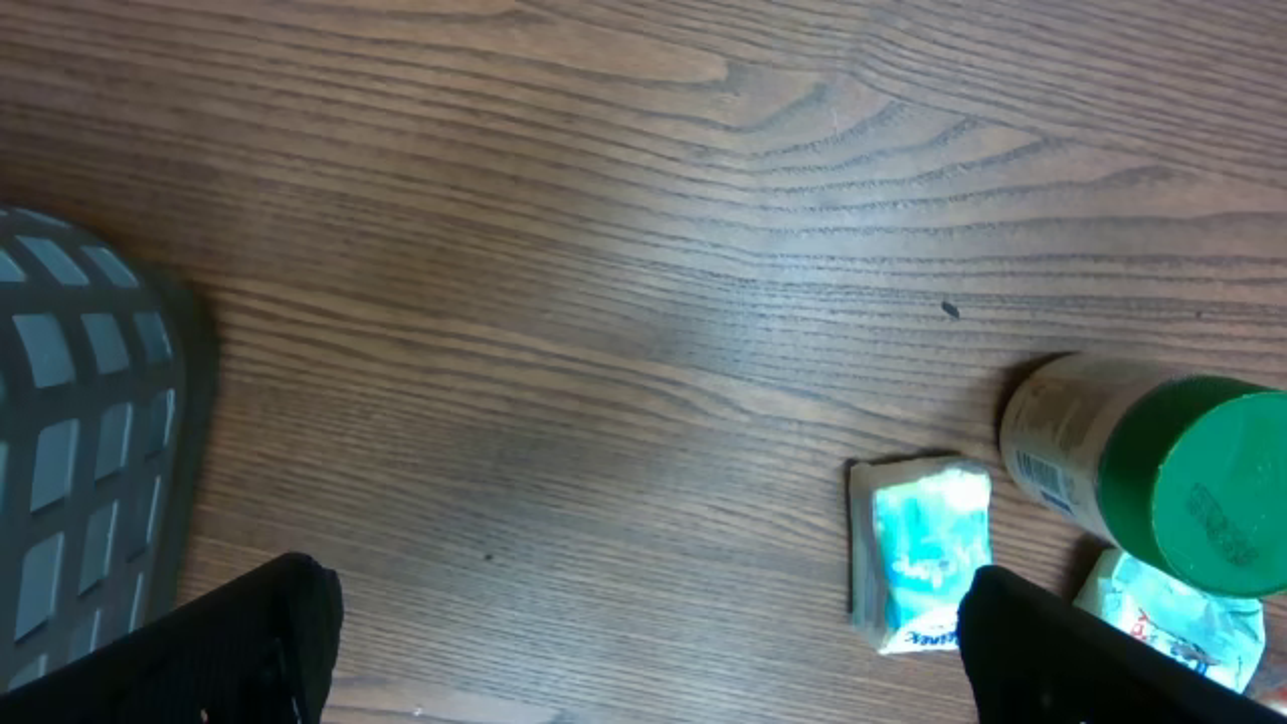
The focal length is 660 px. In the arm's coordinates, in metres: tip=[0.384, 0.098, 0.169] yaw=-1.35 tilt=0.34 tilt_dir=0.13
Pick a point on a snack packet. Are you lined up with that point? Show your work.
Snack packet: pixel (917, 499)
Where the gripper would land: (628, 395)
Error right in the image ≈ 0.111 m
Error up in the image ≈ -0.035 m
Image right, in the arm's axes = (cos(yaw), sin(yaw)) = (cos(-1.35), sin(-1.35)) = (0.219, -0.976)
Image up, in the arm's axes = (-sin(yaw), cos(yaw)) = (0.976, 0.219)
Move = error right × image right + error up × image up = 0.111 × (0.219, -0.976) + (-0.035) × (0.976, 0.219) = (-0.010, -0.116) m
New position = tip + move = (0.384, 0.098) + (-0.010, -0.116) = (0.374, -0.018) m
Length of the move = √((-0.010)² + (-0.116)²) = 0.116 m
Lined up (within 0.02 m)? 0.116 ≥ 0.02, so no
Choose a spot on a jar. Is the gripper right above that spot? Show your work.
Jar: pixel (1141, 441)
Where the gripper would land: (628, 395)
Error right in the image ≈ 0.159 m
Error up in the image ≈ -0.001 m
Image right, in the arm's axes = (cos(yaw), sin(yaw)) = (cos(-1.35), sin(-1.35)) = (0.219, -0.976)
Image up, in the arm's axes = (-sin(yaw), cos(yaw)) = (0.976, 0.219)
Move = error right × image right + error up × image up = 0.159 × (0.219, -0.976) + (-0.001) × (0.976, 0.219) = (0.034, -0.155) m
New position = tip + move = (0.384, 0.098) + (0.034, -0.155) = (0.418, -0.057) m
Length of the move = √(0.034² + (-0.155)²) = 0.159 m
Lined up (within 0.02 m)? 0.159 ≥ 0.02, so no
